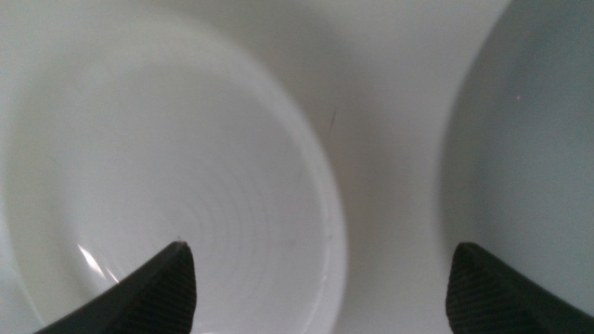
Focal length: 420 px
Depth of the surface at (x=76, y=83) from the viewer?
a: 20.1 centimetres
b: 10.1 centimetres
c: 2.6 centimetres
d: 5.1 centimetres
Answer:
a
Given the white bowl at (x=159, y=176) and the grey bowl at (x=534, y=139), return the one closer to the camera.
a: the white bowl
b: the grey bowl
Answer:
b
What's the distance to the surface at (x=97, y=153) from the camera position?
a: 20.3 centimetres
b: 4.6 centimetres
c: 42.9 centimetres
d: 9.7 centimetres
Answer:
a
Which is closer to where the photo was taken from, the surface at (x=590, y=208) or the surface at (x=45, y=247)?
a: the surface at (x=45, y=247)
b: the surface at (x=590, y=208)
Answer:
b
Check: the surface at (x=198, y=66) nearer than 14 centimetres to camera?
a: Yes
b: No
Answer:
b
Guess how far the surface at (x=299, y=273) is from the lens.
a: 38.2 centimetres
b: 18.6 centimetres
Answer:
b
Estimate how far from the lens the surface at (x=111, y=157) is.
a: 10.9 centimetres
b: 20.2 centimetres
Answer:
b
